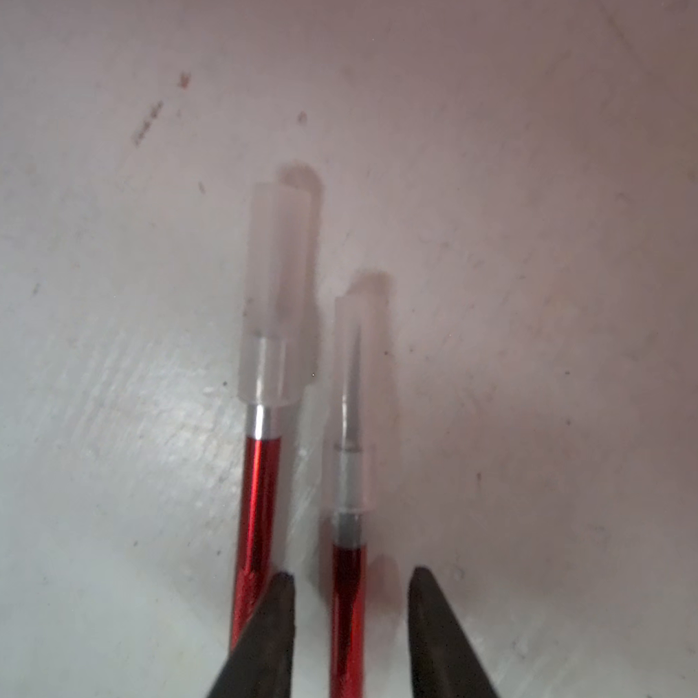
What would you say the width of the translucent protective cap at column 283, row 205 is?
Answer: 0.013 metres, roughly.
